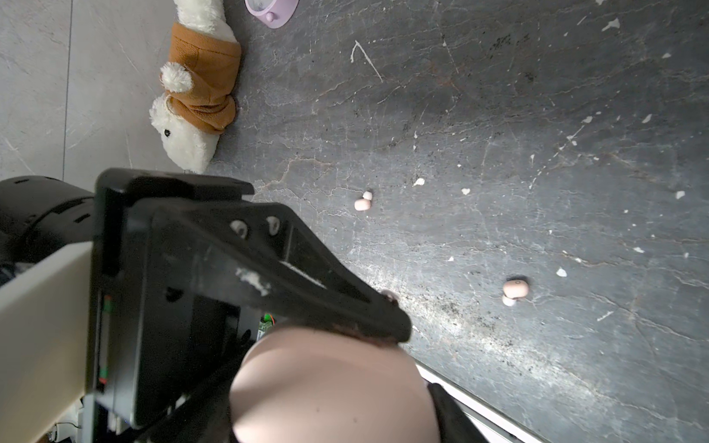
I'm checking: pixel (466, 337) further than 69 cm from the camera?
no
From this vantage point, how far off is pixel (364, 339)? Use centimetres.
8.7 cm
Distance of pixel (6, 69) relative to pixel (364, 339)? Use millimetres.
654 mm
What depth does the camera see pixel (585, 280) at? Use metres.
0.278 m
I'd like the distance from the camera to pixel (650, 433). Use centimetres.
25.9 cm
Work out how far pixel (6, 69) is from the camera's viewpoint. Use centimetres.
39.8 cm
